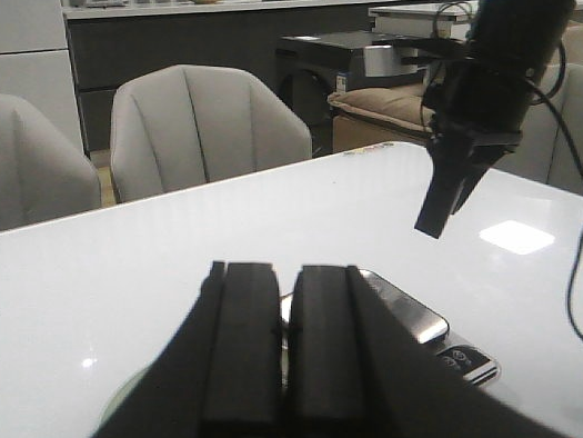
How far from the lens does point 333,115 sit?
82.19 inches

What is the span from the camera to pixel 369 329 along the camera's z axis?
9.2cm

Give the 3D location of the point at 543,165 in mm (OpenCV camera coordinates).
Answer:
(568, -122, 1235)

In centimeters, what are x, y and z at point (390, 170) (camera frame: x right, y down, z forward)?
(19.0, -9.3, 104.4)

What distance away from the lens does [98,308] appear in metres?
0.644

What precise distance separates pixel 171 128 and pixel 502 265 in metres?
0.804

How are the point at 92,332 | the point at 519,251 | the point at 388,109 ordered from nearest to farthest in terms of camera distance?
the point at 92,332 → the point at 519,251 → the point at 388,109

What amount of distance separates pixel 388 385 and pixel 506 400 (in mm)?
476

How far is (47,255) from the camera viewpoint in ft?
2.505

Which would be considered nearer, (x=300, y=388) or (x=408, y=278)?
(x=300, y=388)

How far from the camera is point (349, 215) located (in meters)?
0.864

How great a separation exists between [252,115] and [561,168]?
71.0 cm

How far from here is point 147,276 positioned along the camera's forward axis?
2.318ft

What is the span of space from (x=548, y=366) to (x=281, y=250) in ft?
1.163

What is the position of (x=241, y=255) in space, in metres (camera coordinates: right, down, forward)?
(-0.068, 0.049, 0.750)

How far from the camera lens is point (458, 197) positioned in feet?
1.382

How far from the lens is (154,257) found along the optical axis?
75.2 centimetres

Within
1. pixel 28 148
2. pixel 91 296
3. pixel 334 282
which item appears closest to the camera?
pixel 334 282

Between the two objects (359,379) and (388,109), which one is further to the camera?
(388,109)

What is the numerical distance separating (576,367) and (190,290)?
42.0 centimetres

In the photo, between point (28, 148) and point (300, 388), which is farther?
point (28, 148)

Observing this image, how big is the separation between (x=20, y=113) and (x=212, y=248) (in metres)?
0.570

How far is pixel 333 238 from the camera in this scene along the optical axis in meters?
0.790
